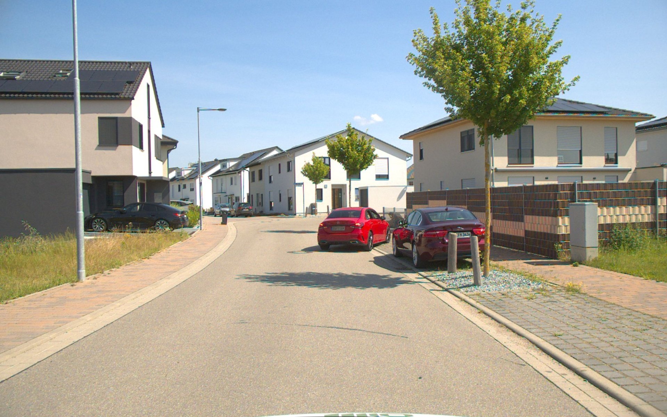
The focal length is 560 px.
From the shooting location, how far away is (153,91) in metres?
34.6

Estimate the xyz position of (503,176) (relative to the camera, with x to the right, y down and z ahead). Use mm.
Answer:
(9155, -1507, 31178)

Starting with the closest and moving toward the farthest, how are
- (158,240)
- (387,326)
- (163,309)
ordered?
(387,326) < (163,309) < (158,240)

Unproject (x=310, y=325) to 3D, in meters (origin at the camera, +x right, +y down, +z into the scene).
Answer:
(-0.38, 1.49, 7.32)

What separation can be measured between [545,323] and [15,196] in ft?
81.2

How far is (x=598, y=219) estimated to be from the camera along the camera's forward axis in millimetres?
12923

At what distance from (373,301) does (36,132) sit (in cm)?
2438

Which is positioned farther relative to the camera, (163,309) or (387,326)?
(163,309)

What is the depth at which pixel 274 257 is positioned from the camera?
16.3 metres

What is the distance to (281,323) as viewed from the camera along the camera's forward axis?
7320mm

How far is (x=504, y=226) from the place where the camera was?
1772 cm

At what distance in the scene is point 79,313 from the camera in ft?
25.7

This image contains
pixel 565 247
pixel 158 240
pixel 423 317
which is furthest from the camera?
pixel 158 240

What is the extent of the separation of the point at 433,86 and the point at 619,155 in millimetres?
26114

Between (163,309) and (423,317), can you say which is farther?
(163,309)

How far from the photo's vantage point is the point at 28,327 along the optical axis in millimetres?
6941

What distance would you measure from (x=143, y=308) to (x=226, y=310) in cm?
124

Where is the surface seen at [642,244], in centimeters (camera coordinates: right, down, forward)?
(773, 95, 1431)

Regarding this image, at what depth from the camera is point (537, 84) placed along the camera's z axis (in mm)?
10690

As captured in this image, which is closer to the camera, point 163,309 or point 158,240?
point 163,309

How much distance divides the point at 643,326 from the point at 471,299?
2.82m

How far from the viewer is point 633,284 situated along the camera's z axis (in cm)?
960

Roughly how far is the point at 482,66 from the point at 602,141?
25.1 m
